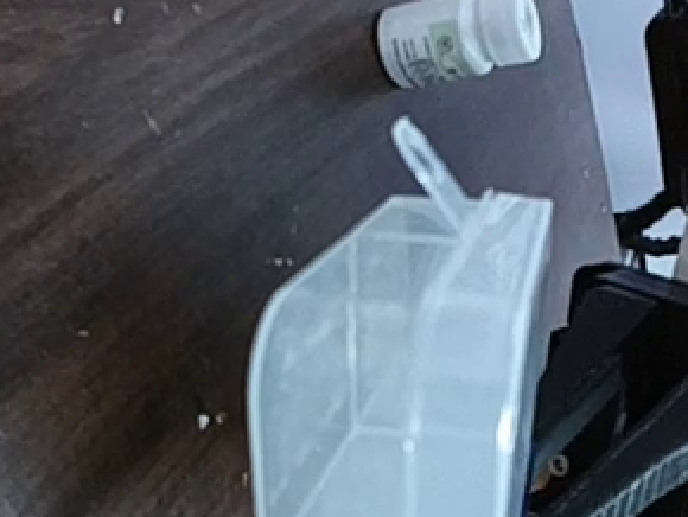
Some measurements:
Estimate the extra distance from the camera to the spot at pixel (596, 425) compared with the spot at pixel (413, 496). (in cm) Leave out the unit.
11.7

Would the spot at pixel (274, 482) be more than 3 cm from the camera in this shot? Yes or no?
yes

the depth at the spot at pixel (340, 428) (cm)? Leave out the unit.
6.3

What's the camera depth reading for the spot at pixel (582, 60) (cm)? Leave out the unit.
54.7

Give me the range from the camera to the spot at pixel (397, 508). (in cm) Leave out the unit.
6.3

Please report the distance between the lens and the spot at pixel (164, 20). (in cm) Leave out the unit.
17.4

